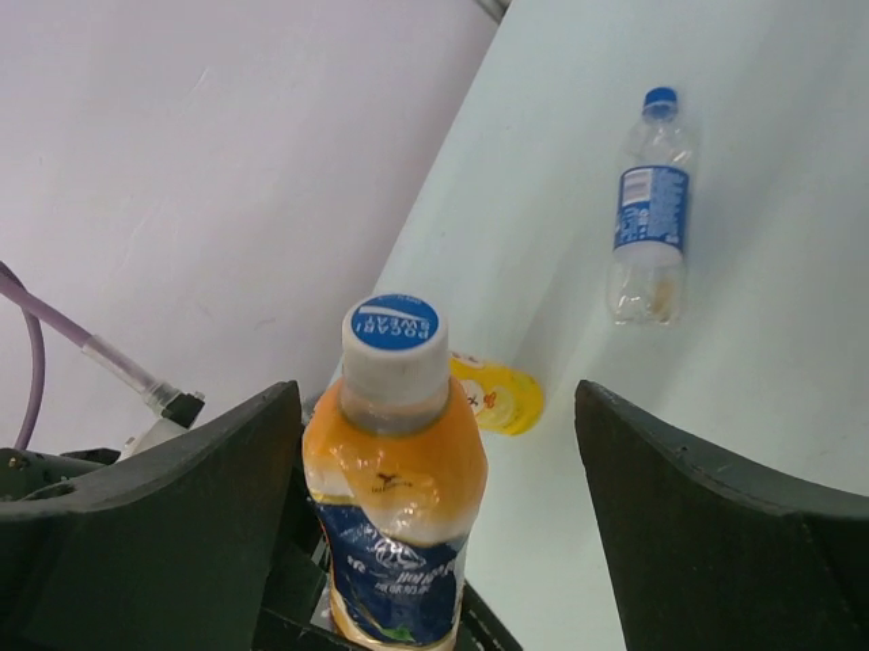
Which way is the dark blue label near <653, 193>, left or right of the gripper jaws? Right
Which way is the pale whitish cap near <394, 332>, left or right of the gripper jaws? Left
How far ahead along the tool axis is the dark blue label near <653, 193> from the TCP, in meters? 0.303 m
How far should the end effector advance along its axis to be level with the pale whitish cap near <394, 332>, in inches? 0.3 in
